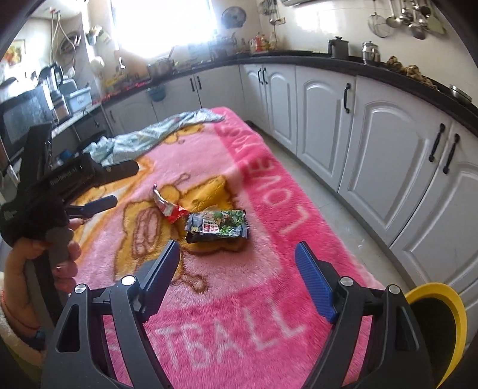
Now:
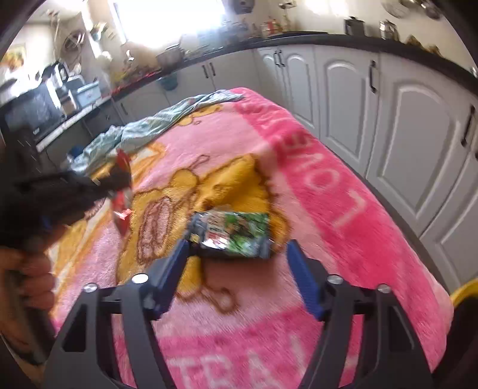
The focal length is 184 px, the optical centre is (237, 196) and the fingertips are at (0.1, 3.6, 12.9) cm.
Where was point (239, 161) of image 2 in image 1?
[213, 181]
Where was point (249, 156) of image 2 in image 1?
[221, 177]
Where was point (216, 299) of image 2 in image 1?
[192, 283]
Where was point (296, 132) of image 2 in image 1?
[261, 157]
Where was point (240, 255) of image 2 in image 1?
[213, 249]
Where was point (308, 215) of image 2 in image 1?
[262, 225]
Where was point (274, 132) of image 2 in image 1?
[243, 156]
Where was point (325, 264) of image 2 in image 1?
[271, 260]
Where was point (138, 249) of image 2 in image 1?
[132, 247]
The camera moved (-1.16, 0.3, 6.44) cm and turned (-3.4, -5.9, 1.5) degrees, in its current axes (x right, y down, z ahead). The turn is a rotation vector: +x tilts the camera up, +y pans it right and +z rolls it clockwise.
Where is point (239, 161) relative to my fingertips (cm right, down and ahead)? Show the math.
Match in image 1: (213, 181)
Lens distortion: small
Corrected for the turn = (213, 181) rotated by (3.4, 5.9, -1.5) degrees = (231, 170)
Disparity in y = 170 - 161 = 9 px, too small to triangulate
Estimated depth ≈ 23.4 cm
Right of the camera ≈ 0.2 cm
Down from the camera ≈ -4.6 cm
From the fingertips = (right, down, depth) - fingertips = (0.2, -4.6, 23.4) - (0.1, 3.6, 12.9) = (0.1, -8.2, 10.5) cm
Would the fingertips close on that exact spot? no
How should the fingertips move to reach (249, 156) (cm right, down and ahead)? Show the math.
Match in image 1: (221, 177)
Lens distortion: small
Corrected for the turn = (221, 177) rotated by (3.4, 5.9, -1.5) degrees = (239, 166)
Disparity in x = 239 - 249 = -10 px
Pixels from centre = 239 - 237 = 2 px
Depth = (focal length · move right - pixels from centre · move ahead) / disparity = (184 · (-1.16) - 2 · 6.44) / (-10) = (-213.44 - 12.88) / (-10) = -226.32 / (-10) = 22.6 cm
Right of the camera = (x - centre x) · depth / focal length = (249 - 237) · 22.6 / 184 = 1.5 cm
Down from the camera = (y - centre y) · depth / focal length = (156 - 196) · 22.6 / 184 = -4.9 cm
From the fingertips = (right, down, depth) - fingertips = (1.5, -4.9, 22.6) - (0.1, 3.6, 12.9) = (1.4, -8.5, 9.7) cm
Would the fingertips close on that exact spot? no
